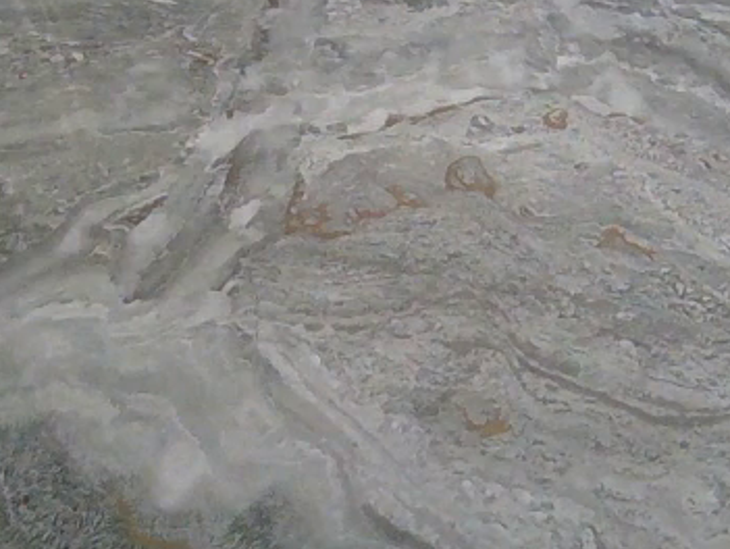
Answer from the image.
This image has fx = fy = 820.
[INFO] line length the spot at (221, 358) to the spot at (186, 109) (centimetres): 9.4
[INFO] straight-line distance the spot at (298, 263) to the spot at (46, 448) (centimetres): 7.5
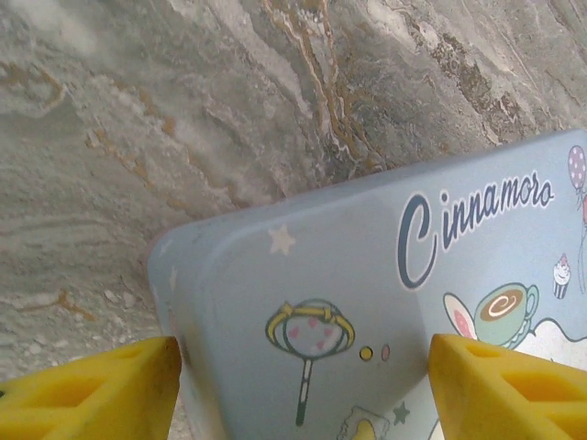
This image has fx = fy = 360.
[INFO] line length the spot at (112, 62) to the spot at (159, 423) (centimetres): 11.1
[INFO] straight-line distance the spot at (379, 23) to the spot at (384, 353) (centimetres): 17.1
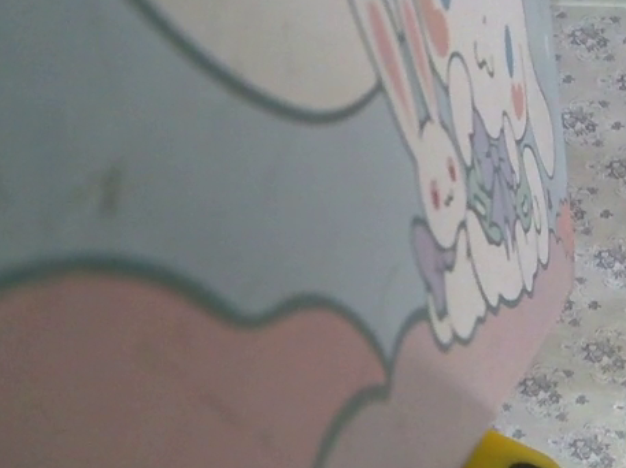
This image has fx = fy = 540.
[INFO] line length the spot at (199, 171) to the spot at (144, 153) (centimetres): 0.6
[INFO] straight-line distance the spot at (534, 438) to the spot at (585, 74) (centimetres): 45.5
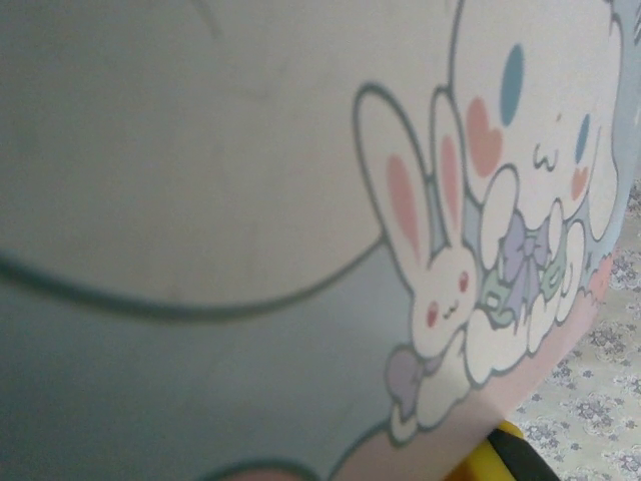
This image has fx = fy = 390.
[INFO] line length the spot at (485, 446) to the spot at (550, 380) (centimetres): 66.6
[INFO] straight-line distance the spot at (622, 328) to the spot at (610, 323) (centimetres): 1.6
